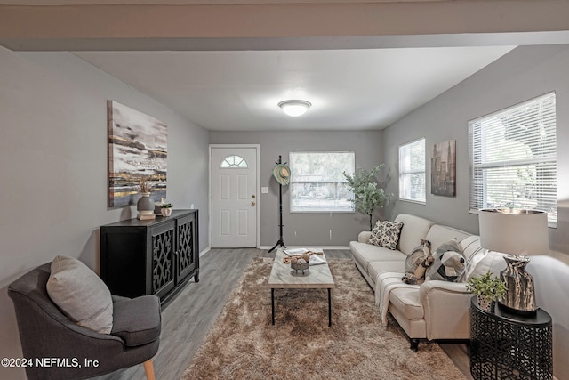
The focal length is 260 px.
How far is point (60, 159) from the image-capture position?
6.75 feet

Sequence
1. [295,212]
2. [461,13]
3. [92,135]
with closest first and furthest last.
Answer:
[461,13] → [92,135] → [295,212]

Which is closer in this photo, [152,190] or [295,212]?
[152,190]

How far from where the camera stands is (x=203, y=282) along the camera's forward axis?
3615mm

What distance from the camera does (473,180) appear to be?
2744 millimetres

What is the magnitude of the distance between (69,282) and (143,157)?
1.88 meters

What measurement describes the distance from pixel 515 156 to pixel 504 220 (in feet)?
3.12

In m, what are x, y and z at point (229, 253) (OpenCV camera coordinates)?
(-1.07, 1.24, 5.11)

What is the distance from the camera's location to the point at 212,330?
94.4 inches

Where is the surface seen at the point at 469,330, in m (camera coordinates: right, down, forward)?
(1.41, 1.07, 1.97)

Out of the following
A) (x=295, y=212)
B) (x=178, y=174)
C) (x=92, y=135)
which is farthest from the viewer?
(x=295, y=212)

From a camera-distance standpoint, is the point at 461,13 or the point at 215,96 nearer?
the point at 461,13

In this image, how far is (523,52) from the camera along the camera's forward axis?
2064 millimetres

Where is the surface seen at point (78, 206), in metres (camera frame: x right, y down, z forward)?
(-1.77, 0.15, 2.24)

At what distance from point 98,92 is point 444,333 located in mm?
3707

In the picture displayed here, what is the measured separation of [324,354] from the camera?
2.07 meters

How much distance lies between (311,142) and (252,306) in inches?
138

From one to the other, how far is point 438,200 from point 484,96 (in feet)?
4.43

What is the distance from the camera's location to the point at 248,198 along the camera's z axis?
5449 millimetres

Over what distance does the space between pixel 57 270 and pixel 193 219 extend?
1.97m

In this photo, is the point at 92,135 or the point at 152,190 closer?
the point at 92,135

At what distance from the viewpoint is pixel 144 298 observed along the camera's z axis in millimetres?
2055

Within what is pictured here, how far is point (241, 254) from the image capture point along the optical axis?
5.04m
